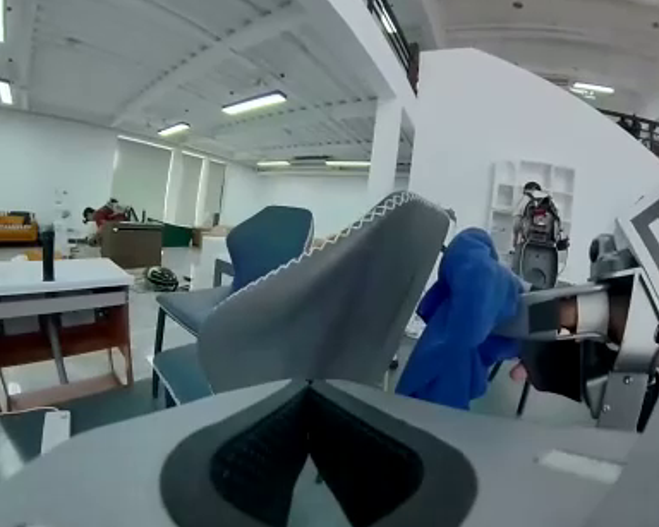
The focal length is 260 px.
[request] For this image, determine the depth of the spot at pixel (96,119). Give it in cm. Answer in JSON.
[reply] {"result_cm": 357.4}
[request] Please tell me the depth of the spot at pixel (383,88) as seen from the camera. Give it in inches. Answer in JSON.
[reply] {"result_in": 98.6}
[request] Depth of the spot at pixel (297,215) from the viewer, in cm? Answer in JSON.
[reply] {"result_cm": 104.3}
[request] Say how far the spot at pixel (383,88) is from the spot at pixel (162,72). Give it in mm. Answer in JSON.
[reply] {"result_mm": 2896}
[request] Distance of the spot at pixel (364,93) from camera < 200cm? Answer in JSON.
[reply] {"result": false}
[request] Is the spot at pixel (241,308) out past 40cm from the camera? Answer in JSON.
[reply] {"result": false}
